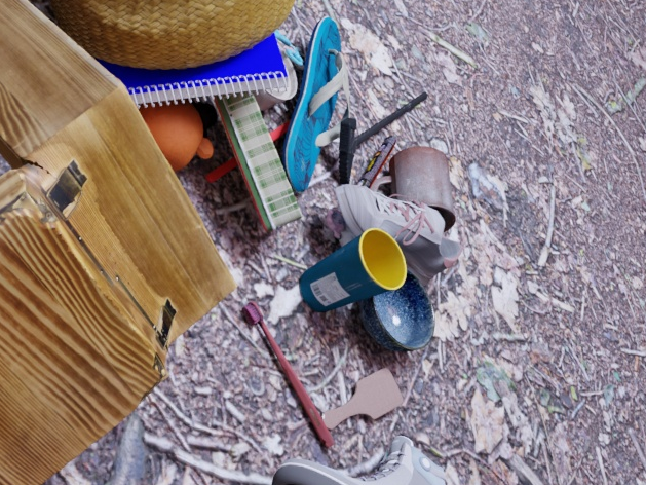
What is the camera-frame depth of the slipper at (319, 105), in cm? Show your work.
Edges: (337, 22), (294, 191)
Real size parallel to the image plane ≈ 24.0 cm
Size in pixels = √((337 - 294)² + (191 - 22)²) = 174 px
Focal length ≈ 940 px
Distance from the camera = focal length · real size / size in pixels = 940 · 24.0 / 174 = 129.7 cm
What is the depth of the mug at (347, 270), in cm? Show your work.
Edges: (299, 286), (403, 254)
Real size parallel to the image plane ≈ 13.4 cm
Size in pixels = √((403 - 299)² + (286 - 254)²) = 109 px
Distance from the camera = focal length · real size / size in pixels = 940 · 13.4 / 109 = 115.6 cm
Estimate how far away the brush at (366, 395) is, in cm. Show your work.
Edges: (324, 423), (396, 384)
Real size parallel to the image plane ≈ 10.1 cm
Size in pixels = √((396 - 324)² + (423 - 384)²) = 82 px
Distance from the camera = focal length · real size / size in pixels = 940 · 10.1 / 82 = 115.8 cm
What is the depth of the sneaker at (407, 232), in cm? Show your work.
Edges: (338, 186), (454, 264)
Real size parallel to the image plane ≈ 18.6 cm
Size in pixels = √((454 - 338)² + (264 - 186)²) = 140 px
Distance from the camera = focal length · real size / size in pixels = 940 · 18.6 / 140 = 124.9 cm
